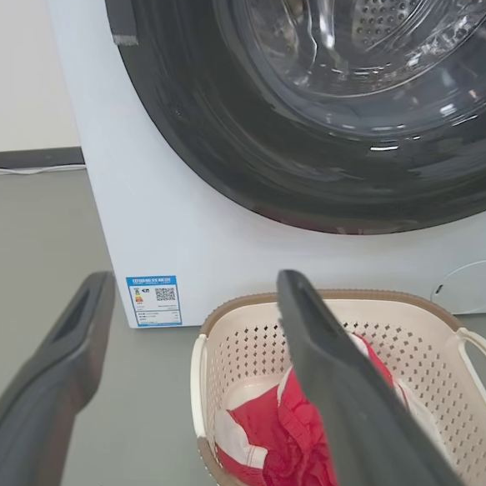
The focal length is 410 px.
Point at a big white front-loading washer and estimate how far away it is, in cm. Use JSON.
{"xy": [372, 102], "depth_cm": 40.6}
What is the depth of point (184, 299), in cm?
57.8
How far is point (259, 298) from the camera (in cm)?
49.4
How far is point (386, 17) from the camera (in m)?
0.37
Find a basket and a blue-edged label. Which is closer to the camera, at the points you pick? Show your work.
Basket: at (416, 336), depth ~ 49.5 cm
Blue-edged label: at (153, 290), depth ~ 56.5 cm
Comparison: 49.5 < 56.5
Closer to the camera: basket
